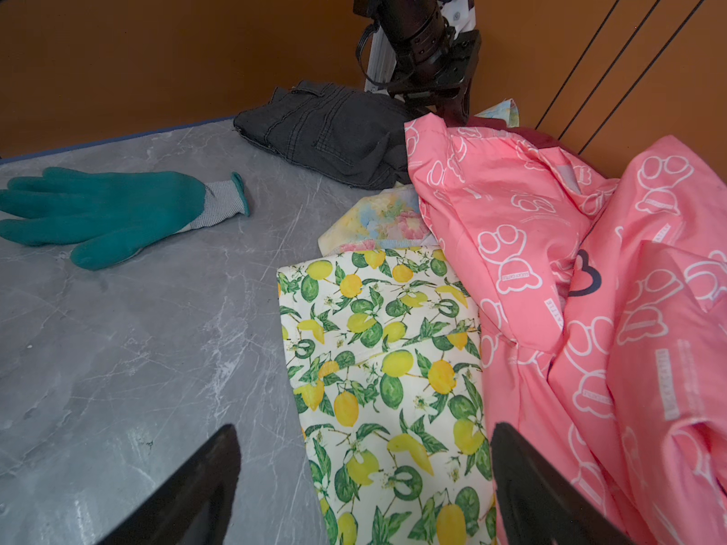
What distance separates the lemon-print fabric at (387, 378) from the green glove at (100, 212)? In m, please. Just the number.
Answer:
0.323
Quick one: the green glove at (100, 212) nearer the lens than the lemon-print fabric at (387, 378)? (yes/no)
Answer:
no
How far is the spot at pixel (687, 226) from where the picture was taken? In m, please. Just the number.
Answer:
0.254
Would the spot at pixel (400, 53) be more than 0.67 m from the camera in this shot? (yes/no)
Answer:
no
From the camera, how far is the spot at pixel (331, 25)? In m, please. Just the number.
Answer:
0.529
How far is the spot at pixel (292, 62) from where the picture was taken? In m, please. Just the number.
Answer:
0.536
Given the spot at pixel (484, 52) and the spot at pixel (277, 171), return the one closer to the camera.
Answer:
spot at pixel (277, 171)
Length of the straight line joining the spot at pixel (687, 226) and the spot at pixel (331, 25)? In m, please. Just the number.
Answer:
0.568
